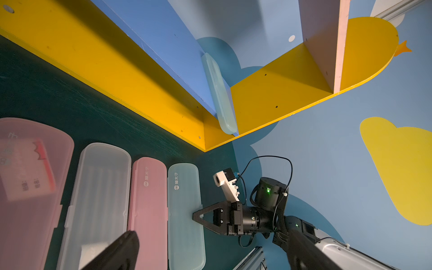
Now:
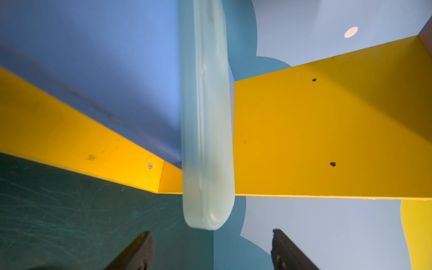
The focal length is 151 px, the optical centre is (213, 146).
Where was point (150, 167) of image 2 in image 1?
[199, 137]
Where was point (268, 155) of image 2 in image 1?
[252, 113]
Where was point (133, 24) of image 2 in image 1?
[200, 81]
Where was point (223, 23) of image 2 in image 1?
[218, 68]
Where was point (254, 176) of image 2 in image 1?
[247, 124]
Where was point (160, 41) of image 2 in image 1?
[204, 82]
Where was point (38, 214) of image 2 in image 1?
[173, 147]
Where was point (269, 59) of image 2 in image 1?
[250, 68]
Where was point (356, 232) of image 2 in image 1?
[337, 157]
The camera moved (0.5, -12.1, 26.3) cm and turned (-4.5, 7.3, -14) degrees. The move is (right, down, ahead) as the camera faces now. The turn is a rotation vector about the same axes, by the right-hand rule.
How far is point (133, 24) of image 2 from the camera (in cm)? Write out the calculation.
Same point in image 1: (200, 81)
Lens distortion: small, but non-square pixels can throw off triangulation
Depth by eye ≈ 7.8 cm
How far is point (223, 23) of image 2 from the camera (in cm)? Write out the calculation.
Same point in image 1: (218, 68)
Lens distortion: small, but non-square pixels can throw off triangulation
Depth by eye ≈ 15.5 cm
